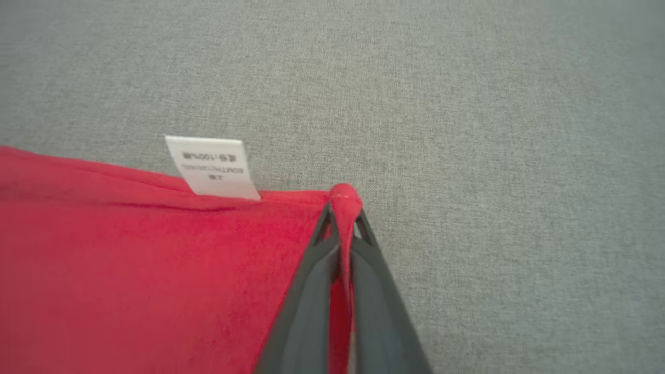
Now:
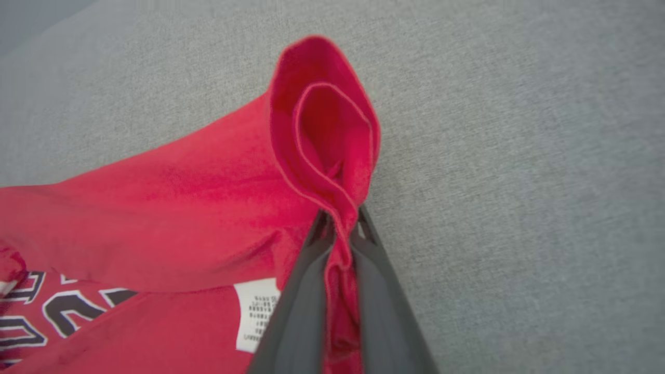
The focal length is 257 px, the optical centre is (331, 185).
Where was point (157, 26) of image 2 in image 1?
[211, 94]
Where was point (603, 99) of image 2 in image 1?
out of view
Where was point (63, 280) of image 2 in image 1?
out of view
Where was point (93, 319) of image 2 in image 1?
out of view
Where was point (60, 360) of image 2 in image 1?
out of view
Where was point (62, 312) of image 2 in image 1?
out of view
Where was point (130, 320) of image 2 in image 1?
out of view
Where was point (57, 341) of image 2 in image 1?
out of view
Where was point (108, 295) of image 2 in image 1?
out of view
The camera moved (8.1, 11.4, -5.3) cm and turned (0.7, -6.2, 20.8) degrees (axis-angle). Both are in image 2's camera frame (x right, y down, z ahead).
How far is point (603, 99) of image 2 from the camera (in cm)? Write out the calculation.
Same point in image 1: out of view, so can't triangulate
Depth ≈ 12.8 cm
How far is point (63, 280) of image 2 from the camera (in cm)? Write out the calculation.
Same point in image 1: out of view, so can't triangulate
Depth ≈ 14.8 cm
